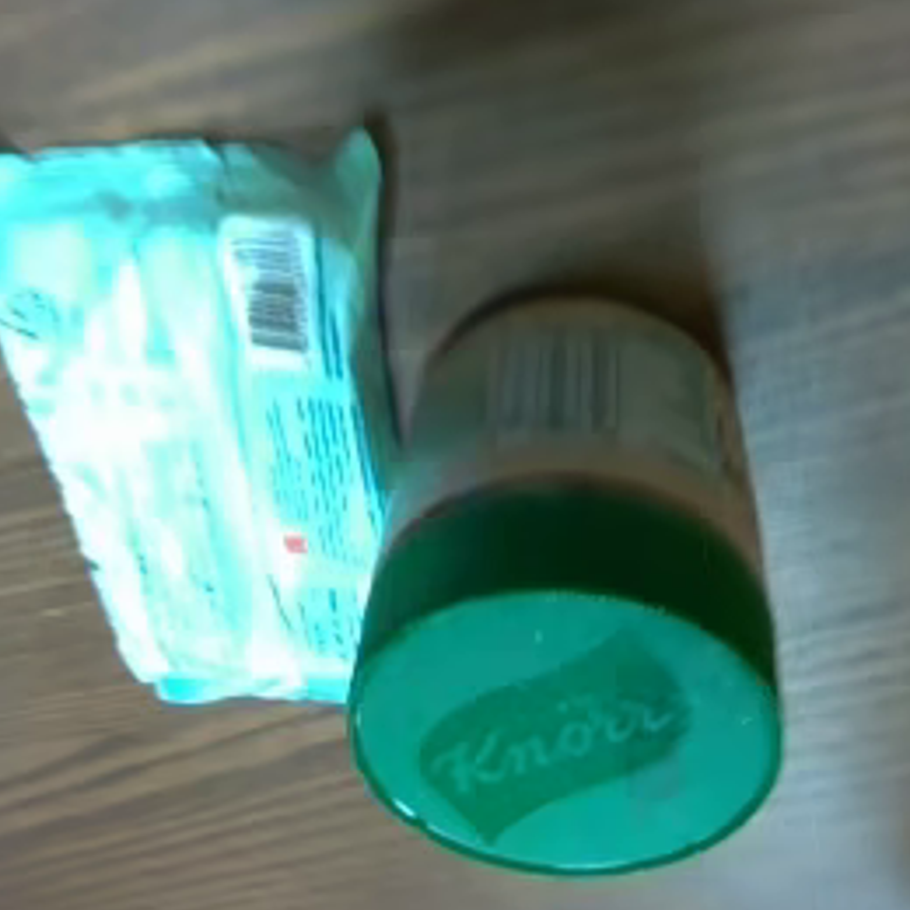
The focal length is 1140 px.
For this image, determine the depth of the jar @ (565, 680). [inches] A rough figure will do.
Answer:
It's 6 in away.
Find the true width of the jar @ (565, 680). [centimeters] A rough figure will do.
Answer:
roughly 6 cm
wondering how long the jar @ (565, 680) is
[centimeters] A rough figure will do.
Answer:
About 10 cm, I think.
